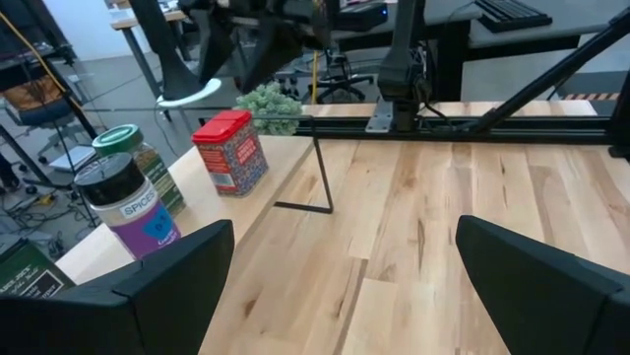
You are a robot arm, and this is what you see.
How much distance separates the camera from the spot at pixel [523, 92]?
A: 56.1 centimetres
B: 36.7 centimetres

A: 56.1 centimetres

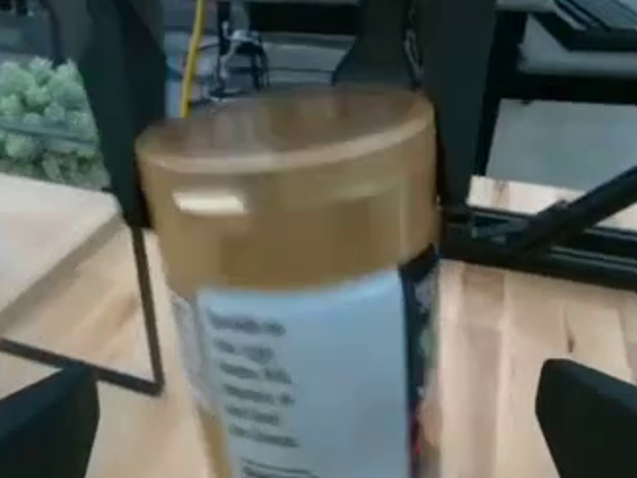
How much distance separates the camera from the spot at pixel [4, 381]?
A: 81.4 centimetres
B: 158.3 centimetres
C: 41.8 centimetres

C: 41.8 centimetres

